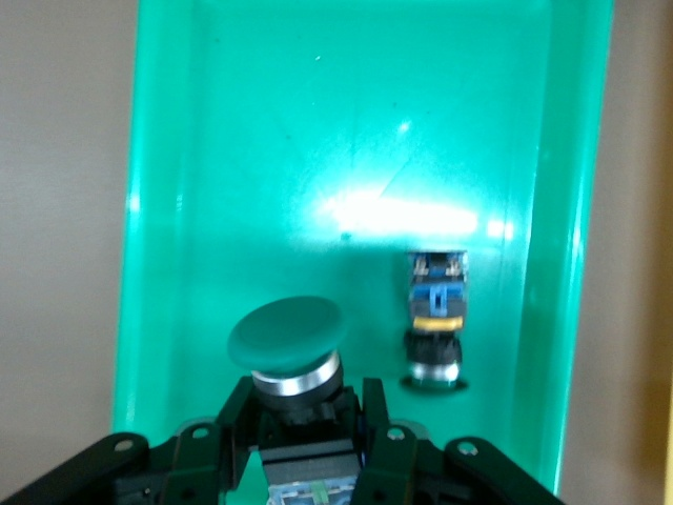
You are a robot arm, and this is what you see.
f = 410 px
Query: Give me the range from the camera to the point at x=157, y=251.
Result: 24.2 centimetres
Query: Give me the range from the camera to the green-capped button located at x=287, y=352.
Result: 12.6 centimetres
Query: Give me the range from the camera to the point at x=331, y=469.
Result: 12.5 centimetres
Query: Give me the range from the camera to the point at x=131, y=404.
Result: 23.7 centimetres
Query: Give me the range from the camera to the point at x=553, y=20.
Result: 22.5 centimetres
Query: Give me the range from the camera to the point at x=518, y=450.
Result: 22.7 centimetres
